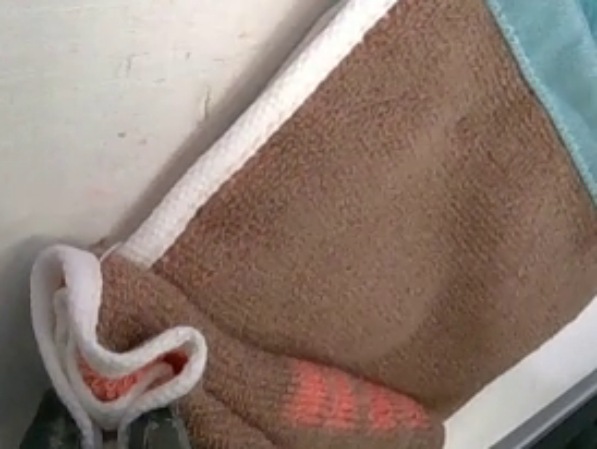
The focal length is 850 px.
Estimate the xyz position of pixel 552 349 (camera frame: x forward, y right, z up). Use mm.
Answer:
(408, 114, -58)

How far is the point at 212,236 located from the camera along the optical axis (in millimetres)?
147

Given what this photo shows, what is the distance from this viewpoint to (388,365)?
0.198m

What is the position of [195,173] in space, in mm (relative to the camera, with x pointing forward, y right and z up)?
(142, -18, 9)

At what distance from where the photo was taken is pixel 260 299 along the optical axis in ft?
0.524

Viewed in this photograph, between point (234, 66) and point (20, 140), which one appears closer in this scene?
point (20, 140)

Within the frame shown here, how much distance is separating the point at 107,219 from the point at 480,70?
8.0 centimetres

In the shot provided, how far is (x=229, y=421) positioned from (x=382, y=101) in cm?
6.4

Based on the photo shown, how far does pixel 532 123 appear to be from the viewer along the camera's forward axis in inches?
7.42

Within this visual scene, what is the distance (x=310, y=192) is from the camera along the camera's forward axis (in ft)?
0.514

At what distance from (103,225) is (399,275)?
73 millimetres

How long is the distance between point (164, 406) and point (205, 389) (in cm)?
1.9

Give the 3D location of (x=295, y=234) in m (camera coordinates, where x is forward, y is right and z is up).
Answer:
(0.159, -0.001, -0.002)

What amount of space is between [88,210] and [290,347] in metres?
0.057

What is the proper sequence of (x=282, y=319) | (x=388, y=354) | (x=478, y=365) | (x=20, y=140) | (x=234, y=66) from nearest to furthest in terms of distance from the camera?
(x=20, y=140) < (x=234, y=66) < (x=282, y=319) < (x=388, y=354) < (x=478, y=365)

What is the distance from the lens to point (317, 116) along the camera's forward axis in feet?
0.496

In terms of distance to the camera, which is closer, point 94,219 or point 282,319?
point 94,219

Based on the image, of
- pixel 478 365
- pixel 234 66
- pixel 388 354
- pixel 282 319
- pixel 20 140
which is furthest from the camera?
pixel 478 365

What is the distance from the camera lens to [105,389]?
12.7 centimetres

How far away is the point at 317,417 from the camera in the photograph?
0.555 ft

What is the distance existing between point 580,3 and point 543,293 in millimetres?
73

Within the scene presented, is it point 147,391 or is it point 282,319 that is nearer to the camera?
point 147,391

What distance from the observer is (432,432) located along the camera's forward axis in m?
0.207
